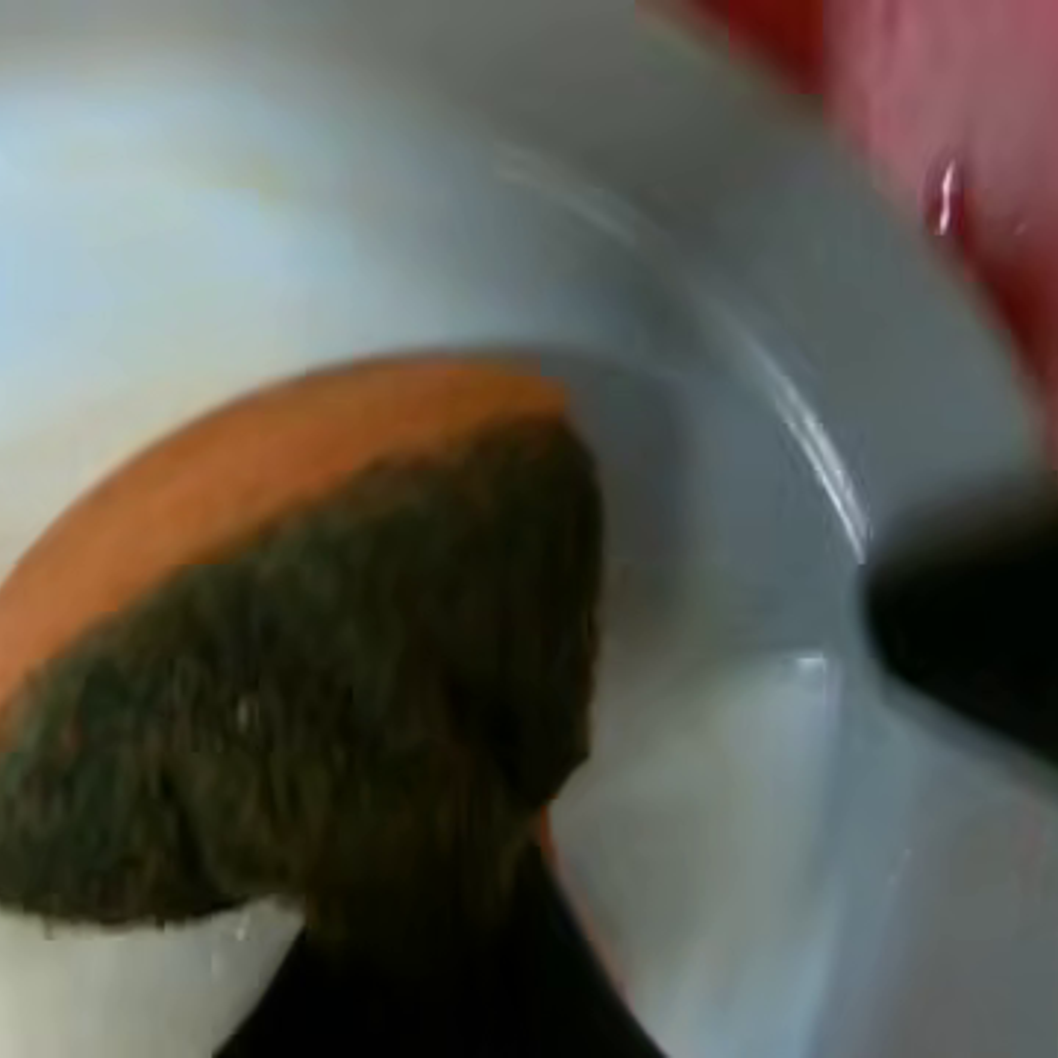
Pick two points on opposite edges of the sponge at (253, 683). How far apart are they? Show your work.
Actual size ≈ 4.7 cm
Edges: (227, 908), (288, 382)
Size in the image = √((288 - 227)² + (908 - 382)²) = 530 px
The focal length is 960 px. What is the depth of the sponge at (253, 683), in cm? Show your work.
Depth = focal length · actual size / size in the image = 960 · 4.7 / 530 = 8.5 cm
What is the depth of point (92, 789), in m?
0.082
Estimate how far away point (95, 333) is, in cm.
8.0
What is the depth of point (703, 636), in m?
0.105
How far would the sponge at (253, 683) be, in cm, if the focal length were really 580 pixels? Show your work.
Depth = focal length · actual size / size in the image = 580 · 4.7 / 530 = 5.1 cm
